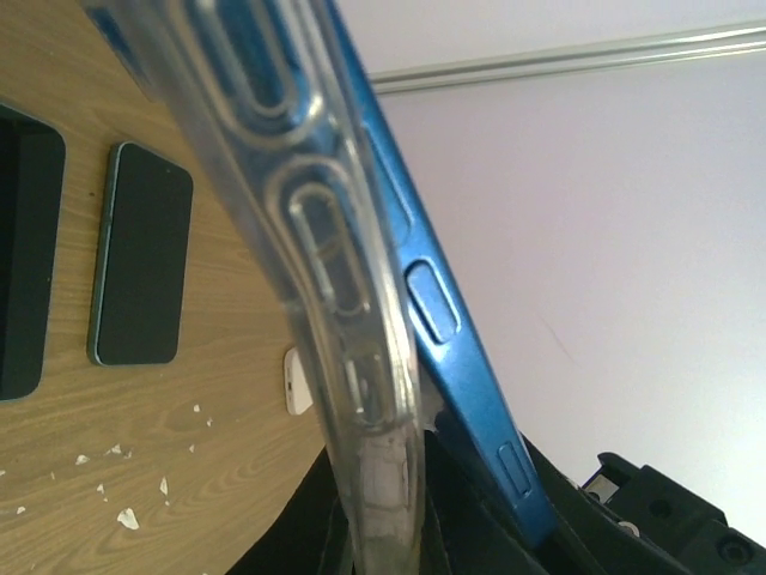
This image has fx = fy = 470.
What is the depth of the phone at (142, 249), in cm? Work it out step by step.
Actual span ≈ 14.5 cm
Edge pixels: (131, 364), (153, 152)
Apparent span = √((153 − 131)² + (364 − 152)²) = 213 px
Distance = focal length × actual span / apparent span = 470 × 14.5 / 213 = 32.0 cm
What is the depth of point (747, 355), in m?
0.620
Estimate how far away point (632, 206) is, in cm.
66.8
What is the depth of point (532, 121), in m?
0.712
